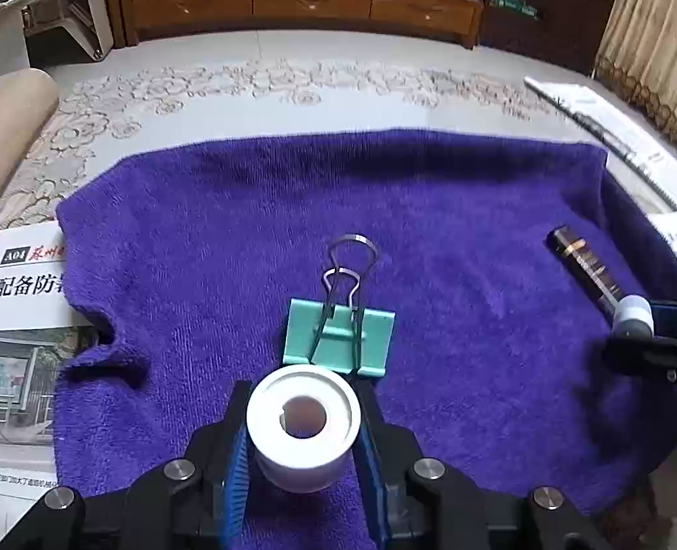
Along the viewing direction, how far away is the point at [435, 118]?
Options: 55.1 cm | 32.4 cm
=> 32.4 cm
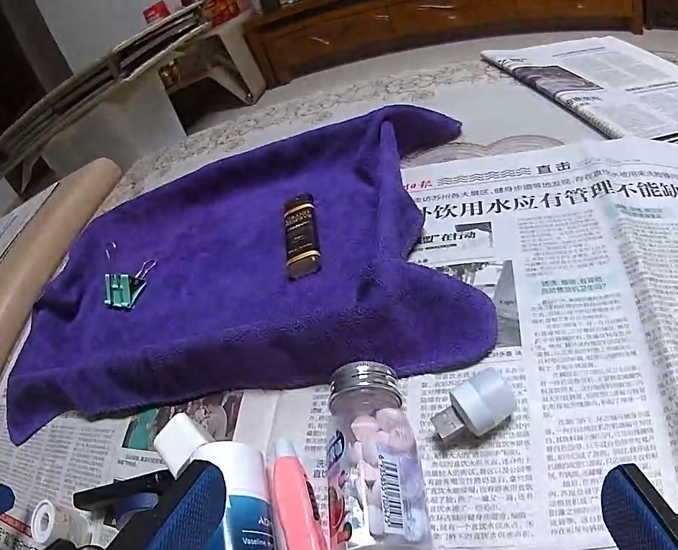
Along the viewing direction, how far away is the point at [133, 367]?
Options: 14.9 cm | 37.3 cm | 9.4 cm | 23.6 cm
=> 23.6 cm
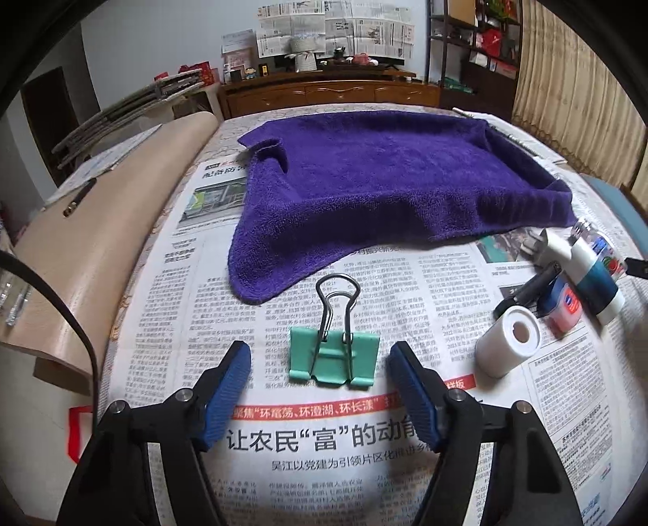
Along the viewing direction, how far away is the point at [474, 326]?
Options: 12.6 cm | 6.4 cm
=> 12.6 cm
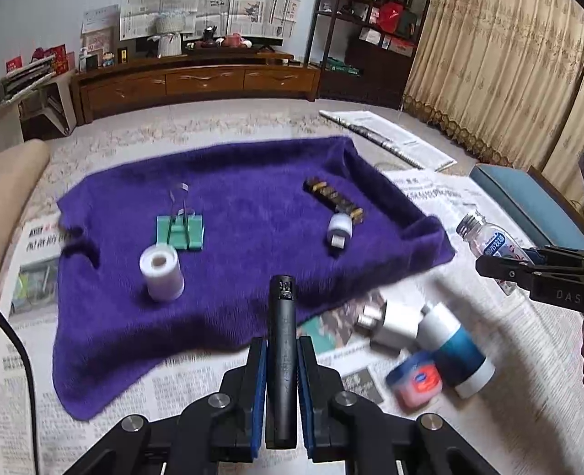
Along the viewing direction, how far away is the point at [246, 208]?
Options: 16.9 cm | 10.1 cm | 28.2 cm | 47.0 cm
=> 28.2 cm
